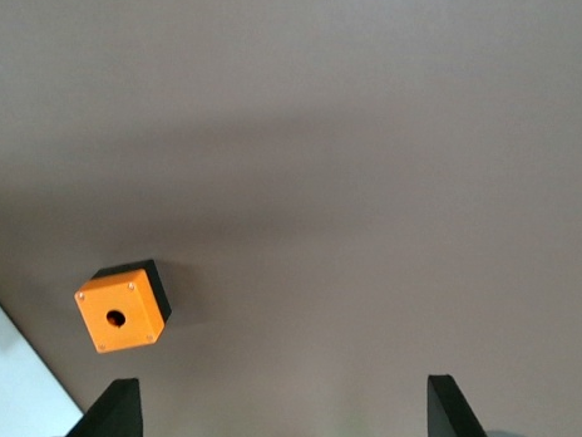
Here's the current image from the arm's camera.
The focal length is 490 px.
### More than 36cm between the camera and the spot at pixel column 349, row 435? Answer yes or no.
yes

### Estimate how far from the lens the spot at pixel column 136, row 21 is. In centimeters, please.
50.5cm

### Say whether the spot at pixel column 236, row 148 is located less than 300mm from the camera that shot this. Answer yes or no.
no

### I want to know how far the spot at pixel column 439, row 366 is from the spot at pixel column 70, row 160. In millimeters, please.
512mm

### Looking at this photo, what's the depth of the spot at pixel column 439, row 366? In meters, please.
0.618m

